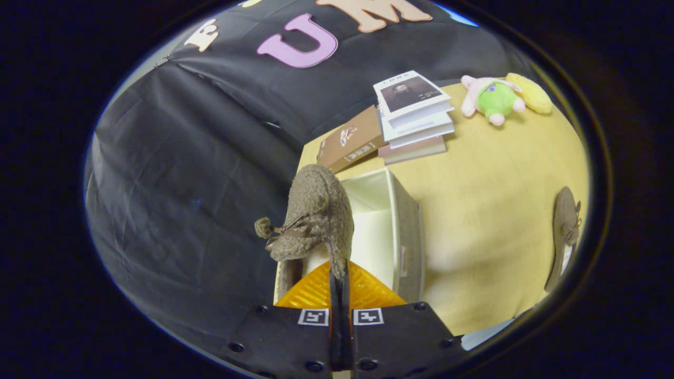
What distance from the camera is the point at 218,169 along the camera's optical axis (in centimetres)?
59.9

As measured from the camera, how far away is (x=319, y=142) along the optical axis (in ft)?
2.444

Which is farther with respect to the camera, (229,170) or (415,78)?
(229,170)

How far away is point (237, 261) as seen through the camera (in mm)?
577

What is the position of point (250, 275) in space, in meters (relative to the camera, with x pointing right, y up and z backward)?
(-0.391, -0.392, -0.596)

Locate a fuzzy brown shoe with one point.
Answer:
(316,211)

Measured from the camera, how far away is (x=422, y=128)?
0.322 meters

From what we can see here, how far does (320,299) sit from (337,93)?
0.845m

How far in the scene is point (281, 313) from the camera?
0.061 m

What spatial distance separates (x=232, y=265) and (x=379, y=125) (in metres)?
0.780

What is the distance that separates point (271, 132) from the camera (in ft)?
2.655

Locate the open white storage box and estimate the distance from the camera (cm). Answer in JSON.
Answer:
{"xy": [408, 226], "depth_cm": 22.0}

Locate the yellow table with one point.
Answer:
(489, 211)

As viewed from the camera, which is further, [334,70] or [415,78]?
[334,70]

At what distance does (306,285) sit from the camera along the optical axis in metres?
0.101

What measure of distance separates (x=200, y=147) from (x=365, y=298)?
0.819m

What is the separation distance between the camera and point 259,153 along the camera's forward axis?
764 mm

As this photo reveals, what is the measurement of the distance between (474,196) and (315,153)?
621 millimetres

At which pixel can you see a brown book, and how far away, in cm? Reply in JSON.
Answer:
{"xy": [350, 139], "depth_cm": 47.9}

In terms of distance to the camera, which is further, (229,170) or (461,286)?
(229,170)

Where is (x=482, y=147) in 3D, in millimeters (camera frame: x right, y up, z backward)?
(325, 130, -283)
